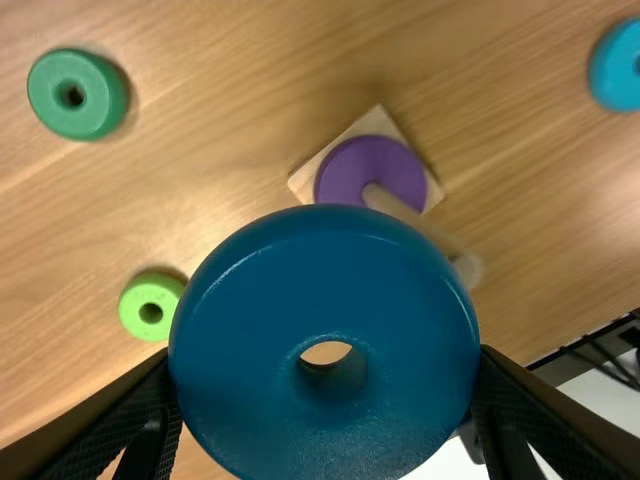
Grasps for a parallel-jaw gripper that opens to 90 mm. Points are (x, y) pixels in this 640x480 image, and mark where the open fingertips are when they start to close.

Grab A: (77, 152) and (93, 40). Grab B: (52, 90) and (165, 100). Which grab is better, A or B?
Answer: A

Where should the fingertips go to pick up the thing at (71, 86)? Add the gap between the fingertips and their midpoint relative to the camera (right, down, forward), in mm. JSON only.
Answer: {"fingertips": [[84, 156], [86, 35]], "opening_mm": 78, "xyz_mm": [-160, -94, 261]}

